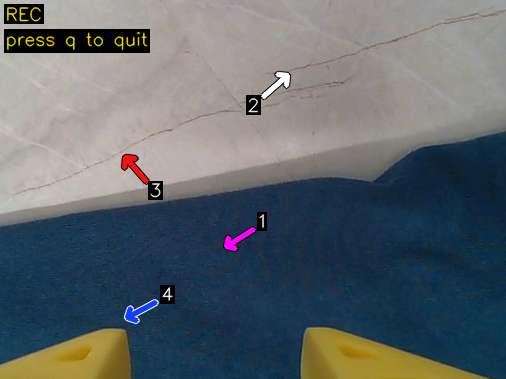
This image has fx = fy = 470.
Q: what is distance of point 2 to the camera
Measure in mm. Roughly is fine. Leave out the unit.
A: 131
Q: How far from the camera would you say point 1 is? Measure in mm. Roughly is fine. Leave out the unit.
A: 142
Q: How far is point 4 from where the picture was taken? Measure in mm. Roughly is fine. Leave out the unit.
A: 150
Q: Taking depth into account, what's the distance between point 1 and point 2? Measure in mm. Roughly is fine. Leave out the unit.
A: 53
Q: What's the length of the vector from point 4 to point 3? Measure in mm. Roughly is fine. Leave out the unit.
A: 52
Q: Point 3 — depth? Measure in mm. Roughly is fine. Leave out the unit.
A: 143
